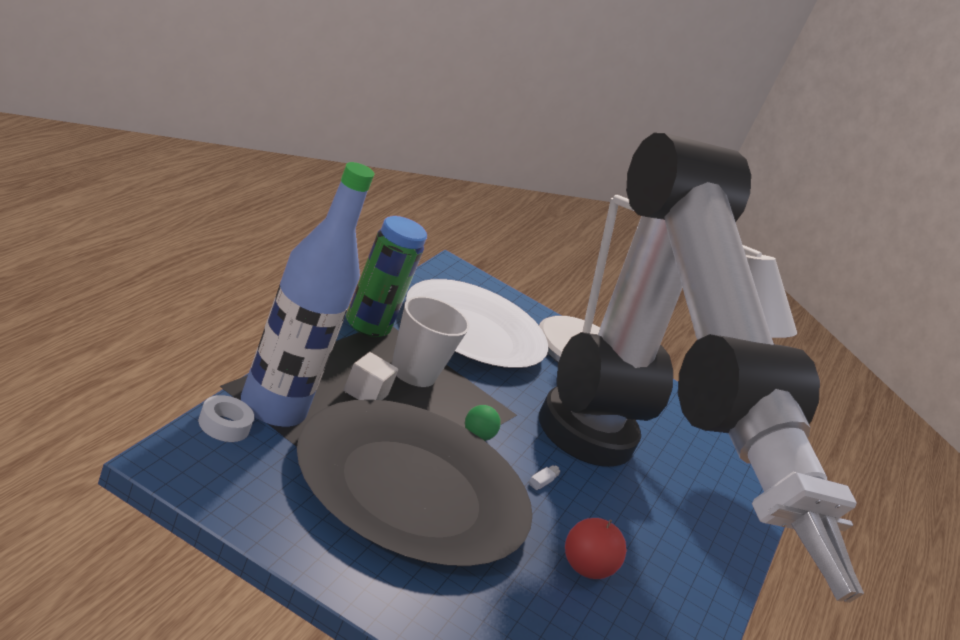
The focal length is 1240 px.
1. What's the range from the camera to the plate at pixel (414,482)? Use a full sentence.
Along the camera's viewing axis, the plate at pixel (414,482) is 1.35 m out.
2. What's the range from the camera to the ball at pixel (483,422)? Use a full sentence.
Along the camera's viewing axis, the ball at pixel (483,422) is 1.45 m out.
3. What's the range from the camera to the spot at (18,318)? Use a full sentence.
Along the camera's viewing axis, the spot at (18,318) is 2.93 m out.
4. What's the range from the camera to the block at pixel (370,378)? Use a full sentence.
Along the camera's viewing axis, the block at pixel (370,378) is 1.44 m out.
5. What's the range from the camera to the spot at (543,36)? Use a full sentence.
Along the camera's viewing axis, the spot at (543,36) is 4.48 m out.
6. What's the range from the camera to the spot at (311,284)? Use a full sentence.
Along the camera's viewing axis, the spot at (311,284) is 1.27 m out.
